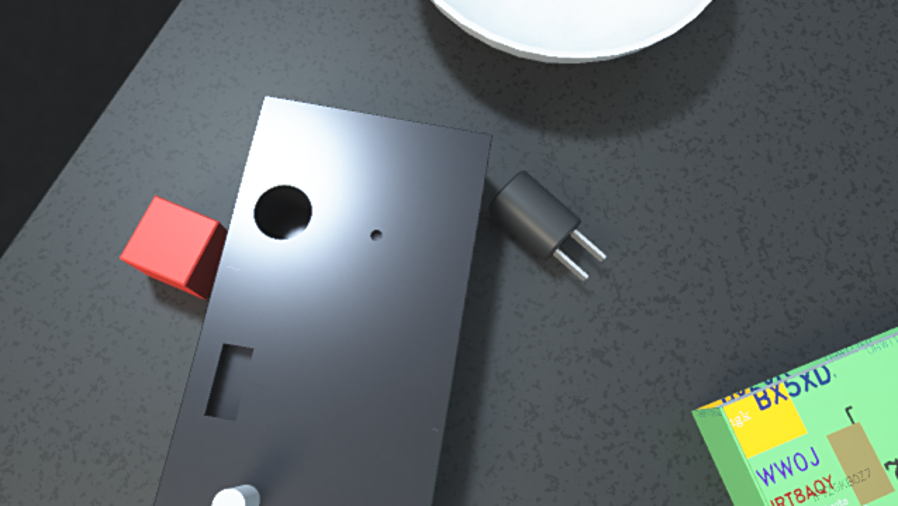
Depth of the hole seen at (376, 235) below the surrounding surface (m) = 0.004 m
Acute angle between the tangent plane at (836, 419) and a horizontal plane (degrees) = 0 deg
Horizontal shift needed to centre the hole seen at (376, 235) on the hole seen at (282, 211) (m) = 0.039 m
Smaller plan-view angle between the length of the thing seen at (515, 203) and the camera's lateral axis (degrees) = 43 deg
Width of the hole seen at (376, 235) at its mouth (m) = 0.005 m
